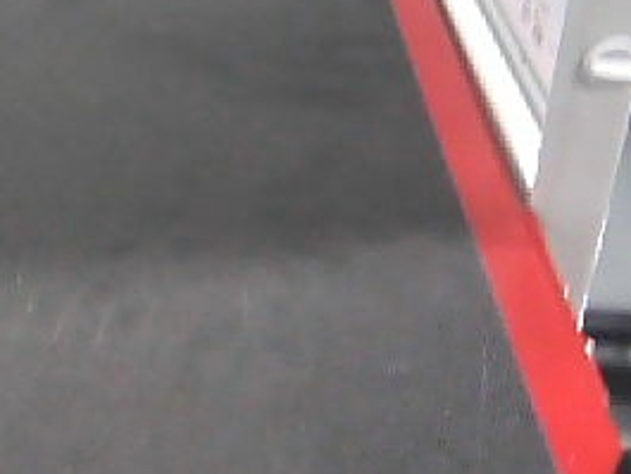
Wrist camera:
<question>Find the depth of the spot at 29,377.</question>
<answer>about 51.0 cm</answer>
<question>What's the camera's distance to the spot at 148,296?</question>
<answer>about 55.8 cm</answer>
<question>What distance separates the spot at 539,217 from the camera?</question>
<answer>about 62.4 cm</answer>
